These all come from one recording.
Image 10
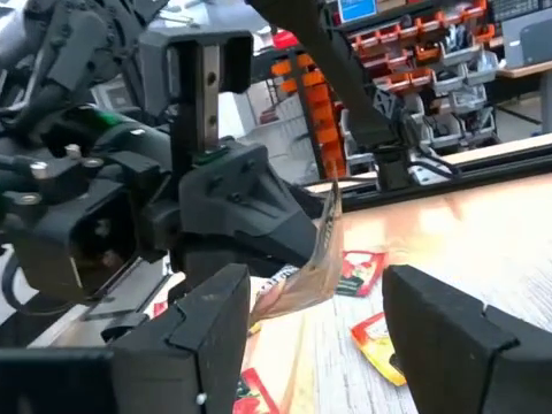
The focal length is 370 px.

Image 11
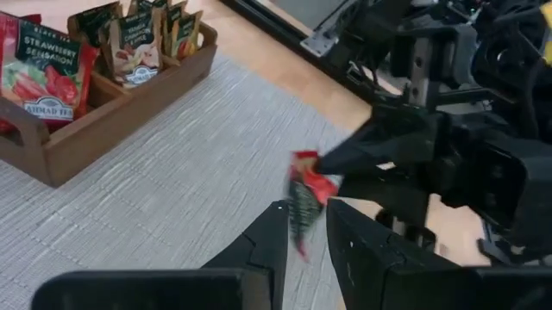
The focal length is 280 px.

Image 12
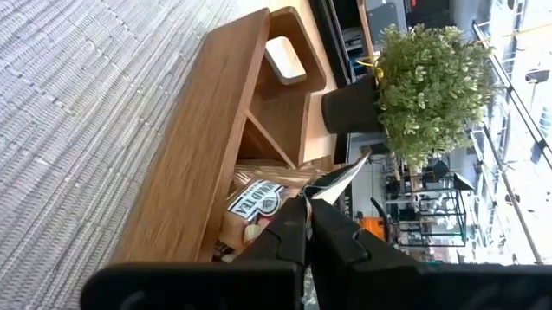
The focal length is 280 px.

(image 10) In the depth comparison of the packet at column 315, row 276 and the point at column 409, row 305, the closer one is the point at column 409, row 305.
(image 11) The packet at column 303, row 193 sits 6.6 inches from the camera.
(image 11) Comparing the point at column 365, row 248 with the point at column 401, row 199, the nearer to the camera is the point at column 365, row 248.
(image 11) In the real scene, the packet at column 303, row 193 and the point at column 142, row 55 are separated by 8.6 inches, point to point.
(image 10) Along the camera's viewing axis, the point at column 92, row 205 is 6.5 inches out.
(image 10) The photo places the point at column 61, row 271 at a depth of 6.3 inches.
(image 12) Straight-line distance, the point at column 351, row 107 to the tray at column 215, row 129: 11.8 inches.
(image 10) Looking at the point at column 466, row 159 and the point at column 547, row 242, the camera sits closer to the point at column 547, row 242.
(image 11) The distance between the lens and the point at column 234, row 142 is 13.2 inches.
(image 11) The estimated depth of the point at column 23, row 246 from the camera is 7.1 inches.
